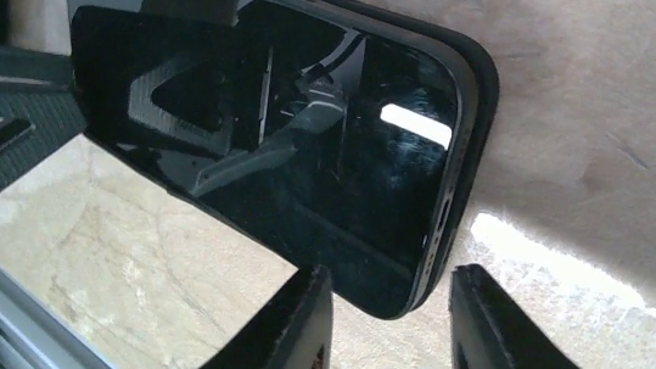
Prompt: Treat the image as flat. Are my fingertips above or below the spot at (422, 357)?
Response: Above

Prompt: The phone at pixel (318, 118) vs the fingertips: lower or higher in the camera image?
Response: Higher

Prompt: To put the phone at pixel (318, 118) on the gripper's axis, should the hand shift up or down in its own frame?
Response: Up

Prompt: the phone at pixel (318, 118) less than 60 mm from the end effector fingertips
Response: Yes

